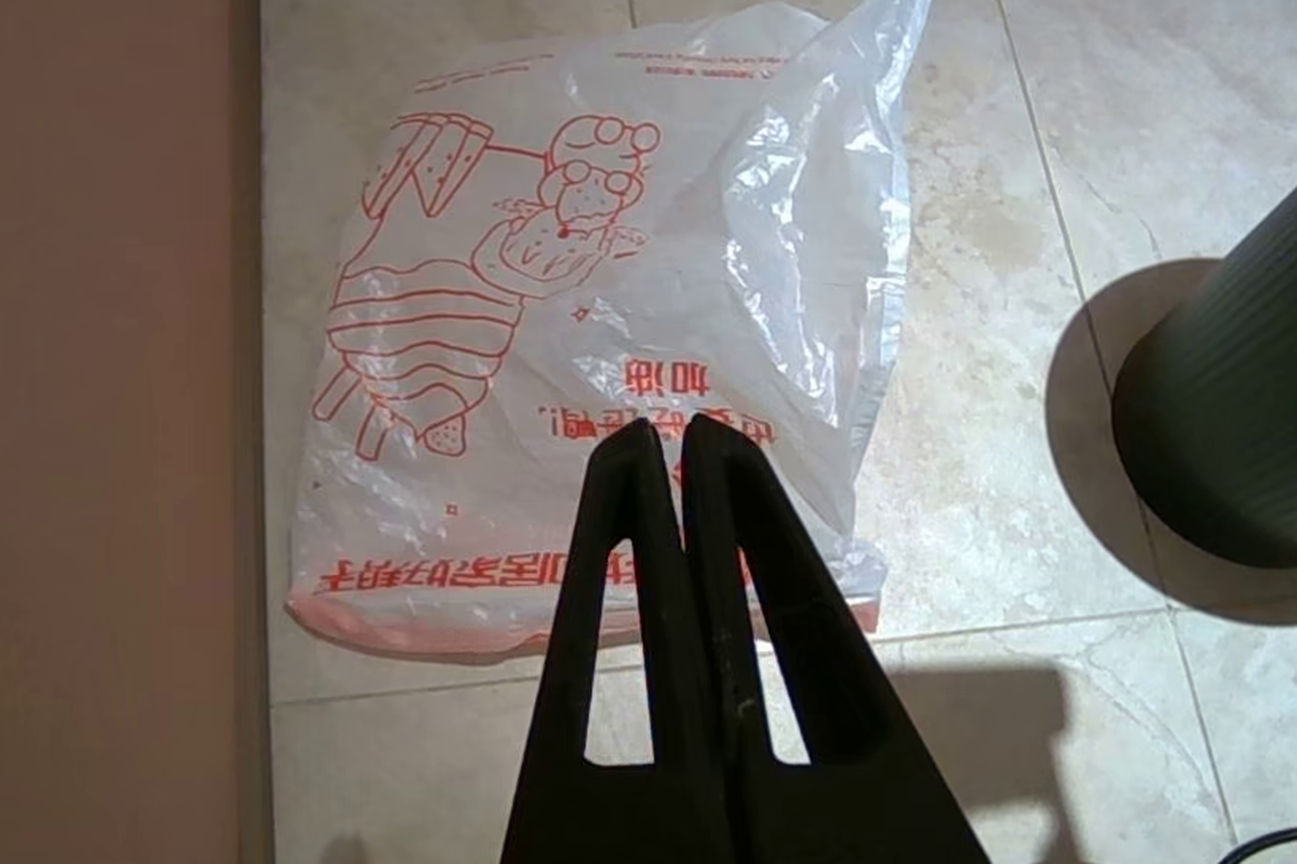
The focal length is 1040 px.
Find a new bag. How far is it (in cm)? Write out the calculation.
Pixel: (596, 326)
Opposite edges: (333, 288), (900, 335)
Apparent size = √((900 − 333)² + (335 − 288)²) = 569 px
Actual size ≈ 36.9 cm
Depth = focal length × actual size ÷ apparent size = 1040 × 36.9 ÷ 569 = 67.4 cm
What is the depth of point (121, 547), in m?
0.502
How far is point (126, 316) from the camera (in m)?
0.526
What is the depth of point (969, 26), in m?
0.880
